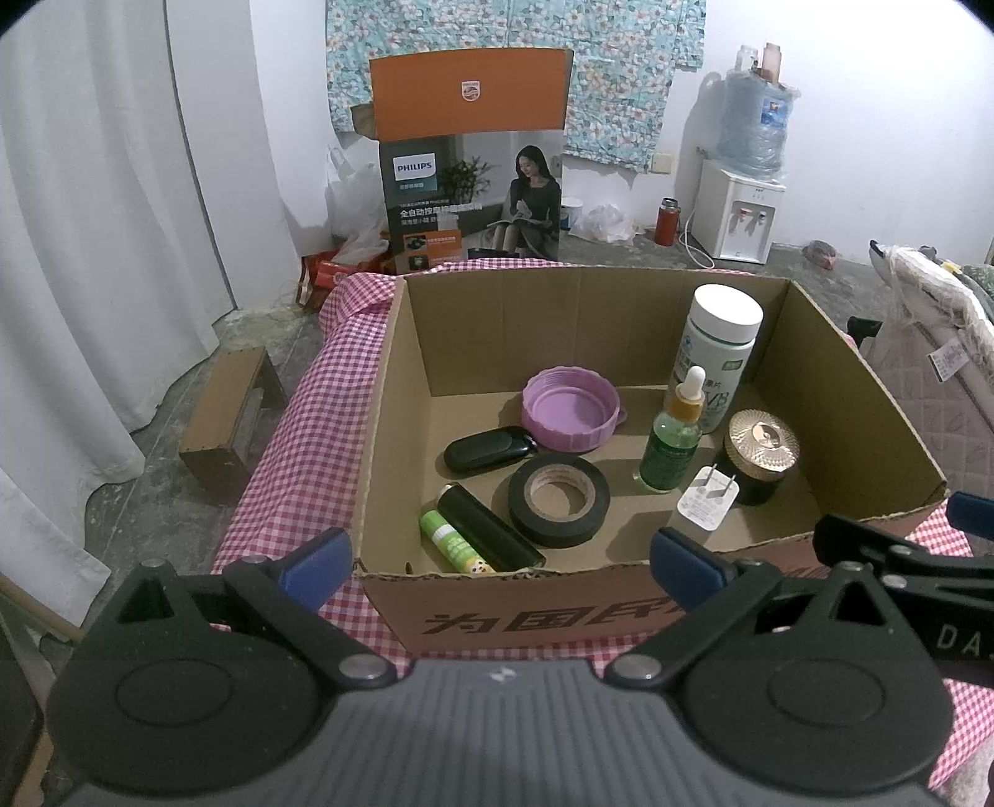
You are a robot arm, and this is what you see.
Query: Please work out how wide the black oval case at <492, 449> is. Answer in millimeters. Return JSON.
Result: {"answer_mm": 29}
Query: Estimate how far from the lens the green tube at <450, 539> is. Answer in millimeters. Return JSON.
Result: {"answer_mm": 279}
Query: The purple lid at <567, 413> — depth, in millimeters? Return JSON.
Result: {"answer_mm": 363}
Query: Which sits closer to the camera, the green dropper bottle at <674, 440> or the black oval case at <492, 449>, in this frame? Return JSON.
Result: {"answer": "green dropper bottle"}
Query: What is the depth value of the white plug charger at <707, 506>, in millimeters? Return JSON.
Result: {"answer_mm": 249}
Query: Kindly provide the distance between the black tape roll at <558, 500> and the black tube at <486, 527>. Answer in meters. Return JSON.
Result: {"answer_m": 0.056}
